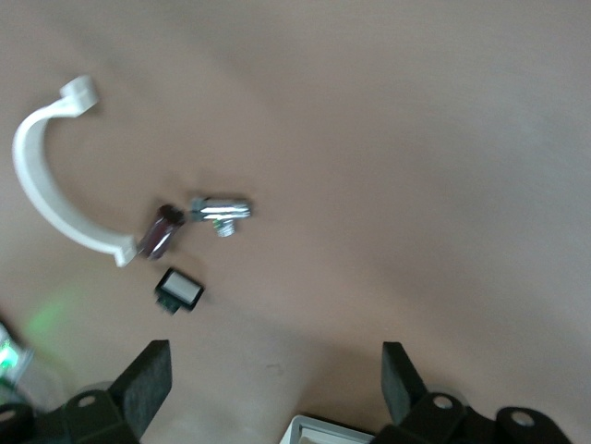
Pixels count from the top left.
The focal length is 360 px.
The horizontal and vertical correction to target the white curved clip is 181 millimetres left and 161 millimetres up.
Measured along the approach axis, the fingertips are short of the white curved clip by 158 millimetres.
